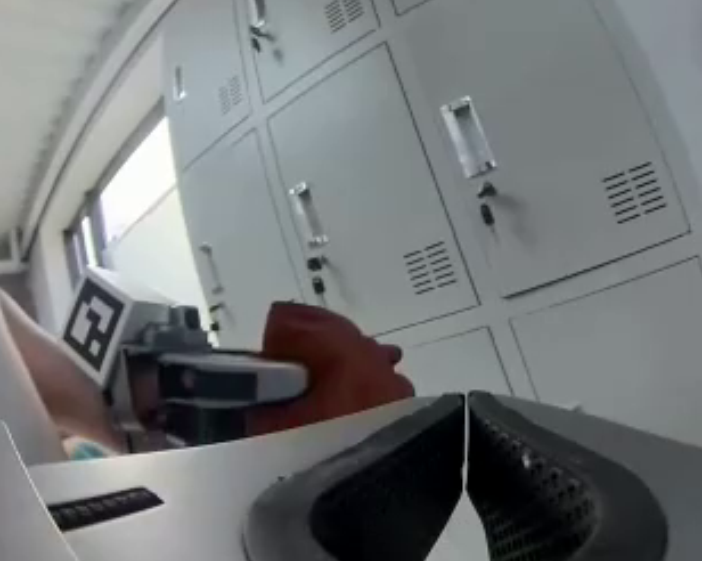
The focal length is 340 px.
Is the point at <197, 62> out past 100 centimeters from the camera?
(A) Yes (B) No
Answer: B
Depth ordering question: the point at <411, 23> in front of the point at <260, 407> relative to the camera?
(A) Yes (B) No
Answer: B
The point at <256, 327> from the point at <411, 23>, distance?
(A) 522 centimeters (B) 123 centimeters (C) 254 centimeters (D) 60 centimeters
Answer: D
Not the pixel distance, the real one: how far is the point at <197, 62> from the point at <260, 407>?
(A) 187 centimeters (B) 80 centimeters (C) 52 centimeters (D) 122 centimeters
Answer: B
